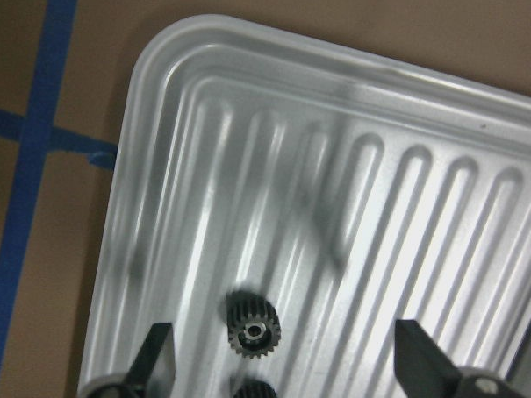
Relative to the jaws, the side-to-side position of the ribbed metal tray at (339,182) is 2 centimeters to the right.
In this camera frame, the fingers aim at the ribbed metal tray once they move up.
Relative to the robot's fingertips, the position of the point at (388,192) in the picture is higher.
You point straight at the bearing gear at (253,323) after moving 1 centimeter to the left and 0 centimeters up.
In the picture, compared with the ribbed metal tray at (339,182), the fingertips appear lower.
